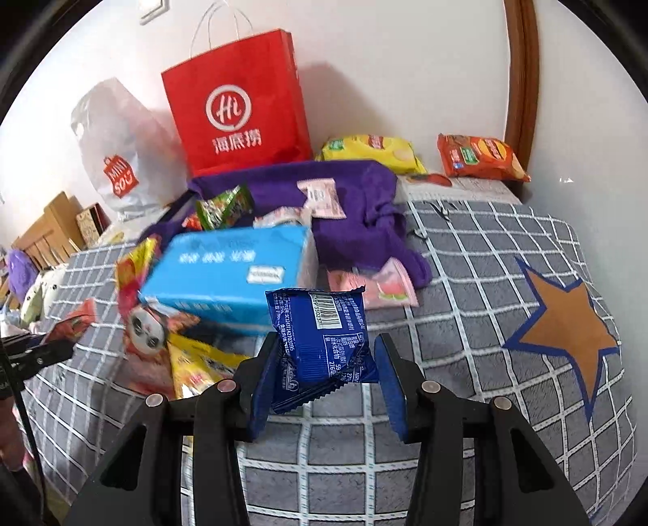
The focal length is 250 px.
(1) closer one? point (352, 259) / point (506, 402)
A) point (506, 402) B) point (352, 259)
Solution: A)
(2) Does point (391, 445) lie beyond 2 inches of the camera?
A) No B) Yes
Solution: B)
(3) Give the depth of point (520, 230) relative to the camera.
A) 51.1 inches B) 23.3 inches C) 10.7 inches D) 4.9 inches
Solution: C)
